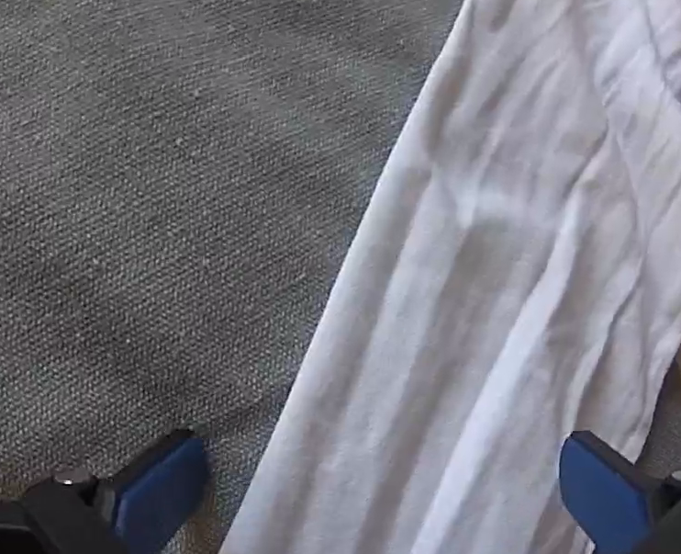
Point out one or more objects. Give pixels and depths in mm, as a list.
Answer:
- bed (25,73): 147 mm

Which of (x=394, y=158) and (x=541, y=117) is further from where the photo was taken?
(x=541, y=117)

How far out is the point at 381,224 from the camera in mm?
178

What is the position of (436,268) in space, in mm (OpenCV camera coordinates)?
(25, -2, 182)

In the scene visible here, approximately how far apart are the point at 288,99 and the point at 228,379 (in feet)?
0.245

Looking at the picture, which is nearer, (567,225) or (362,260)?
(362,260)

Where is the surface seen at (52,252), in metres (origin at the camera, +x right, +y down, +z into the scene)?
(-0.064, -0.006, 0.144)

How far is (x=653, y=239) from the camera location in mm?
226

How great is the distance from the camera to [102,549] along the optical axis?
0.081 m

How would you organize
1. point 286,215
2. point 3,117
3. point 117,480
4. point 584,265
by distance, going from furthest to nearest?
point 584,265 → point 286,215 → point 3,117 → point 117,480

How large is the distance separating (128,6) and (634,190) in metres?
0.175

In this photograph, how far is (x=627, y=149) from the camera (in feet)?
0.749

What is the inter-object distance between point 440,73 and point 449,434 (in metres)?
0.103

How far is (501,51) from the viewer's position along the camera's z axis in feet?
0.689

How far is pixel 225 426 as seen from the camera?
15.8 centimetres

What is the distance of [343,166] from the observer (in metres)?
0.183

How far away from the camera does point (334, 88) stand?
185mm

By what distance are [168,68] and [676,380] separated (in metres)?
0.209
